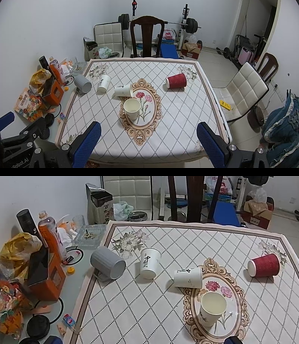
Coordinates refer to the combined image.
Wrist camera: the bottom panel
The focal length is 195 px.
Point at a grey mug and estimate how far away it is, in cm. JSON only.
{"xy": [107, 263], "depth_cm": 63.1}
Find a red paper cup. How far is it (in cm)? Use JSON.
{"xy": [264, 265], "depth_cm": 60.1}
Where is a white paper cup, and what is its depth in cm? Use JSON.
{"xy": [188, 277], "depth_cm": 59.4}
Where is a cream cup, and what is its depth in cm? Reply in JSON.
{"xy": [212, 308], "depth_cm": 48.4}
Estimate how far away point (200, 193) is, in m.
1.33
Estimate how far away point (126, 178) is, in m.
1.43
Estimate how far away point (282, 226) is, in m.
2.15
